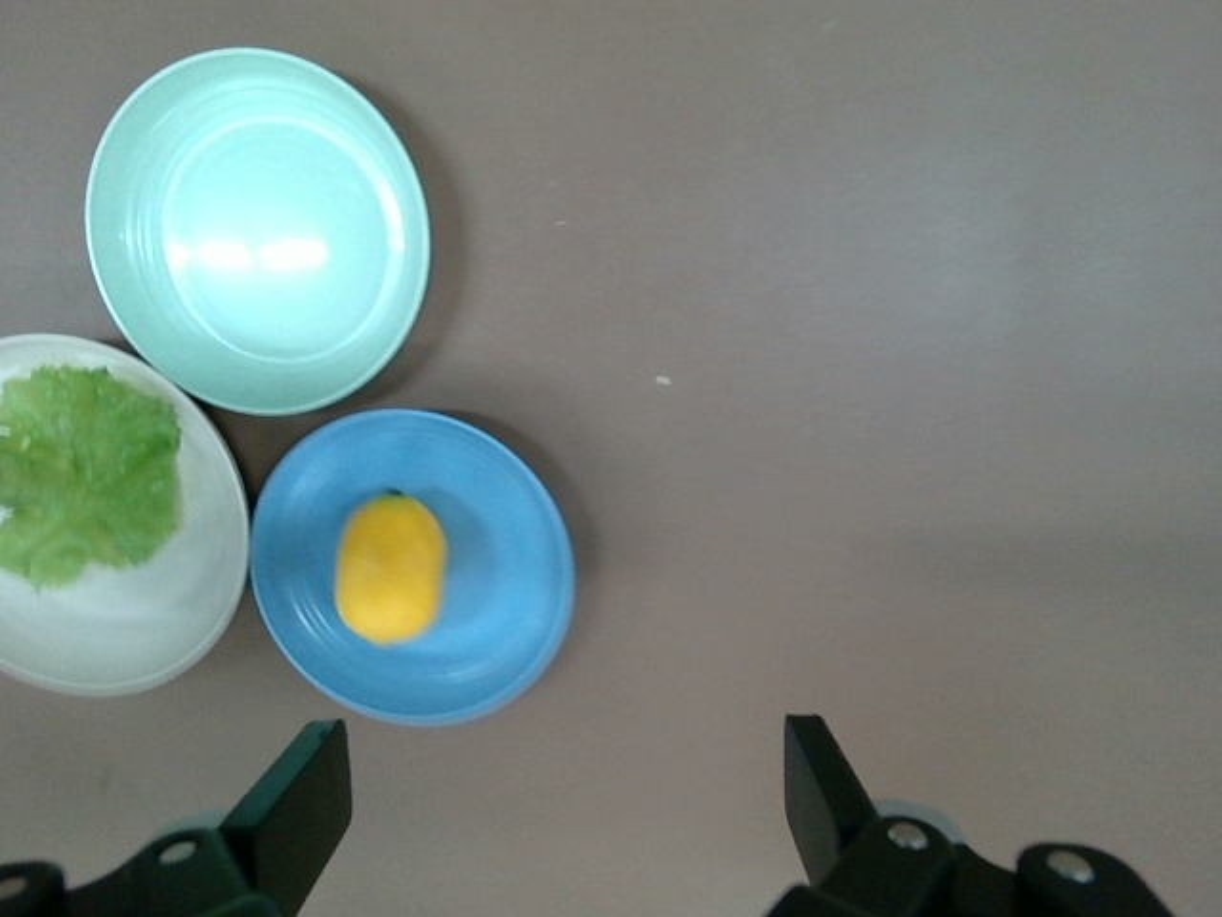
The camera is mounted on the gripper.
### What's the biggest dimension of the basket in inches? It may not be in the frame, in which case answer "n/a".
n/a

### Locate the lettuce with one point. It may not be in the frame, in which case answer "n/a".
<81, 474>

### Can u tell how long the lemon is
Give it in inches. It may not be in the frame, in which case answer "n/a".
3.4 inches

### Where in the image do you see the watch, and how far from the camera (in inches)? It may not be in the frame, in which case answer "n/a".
n/a

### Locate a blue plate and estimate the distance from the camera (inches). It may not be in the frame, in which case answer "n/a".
<516, 574>, 17.8 inches

